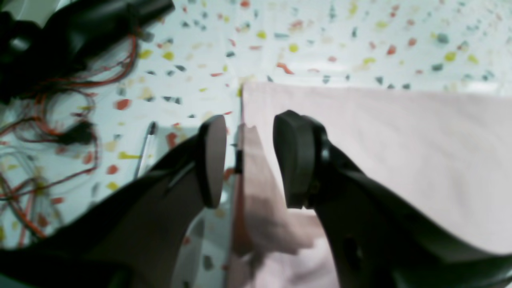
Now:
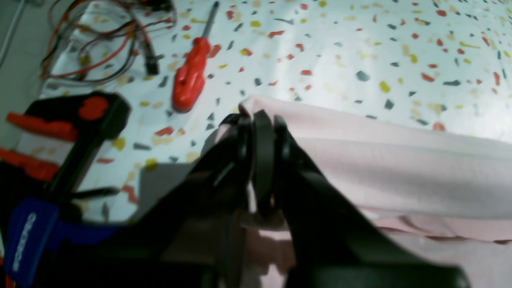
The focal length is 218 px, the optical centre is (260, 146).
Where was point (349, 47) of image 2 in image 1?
hidden
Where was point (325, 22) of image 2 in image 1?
hidden
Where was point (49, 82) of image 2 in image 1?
out of view
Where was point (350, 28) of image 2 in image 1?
hidden
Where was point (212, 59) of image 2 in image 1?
hidden
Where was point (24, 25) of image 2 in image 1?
out of view
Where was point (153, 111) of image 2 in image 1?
out of view
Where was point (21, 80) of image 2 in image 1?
out of view
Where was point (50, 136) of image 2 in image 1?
out of view
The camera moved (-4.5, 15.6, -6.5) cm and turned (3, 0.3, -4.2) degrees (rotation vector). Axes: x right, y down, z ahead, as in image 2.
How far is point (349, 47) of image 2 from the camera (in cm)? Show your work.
In image 1: hidden, so can't triangulate
Depth ≈ 24.1 cm
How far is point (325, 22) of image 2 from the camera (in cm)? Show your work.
In image 1: hidden, so can't triangulate
Depth ≈ 25.6 cm
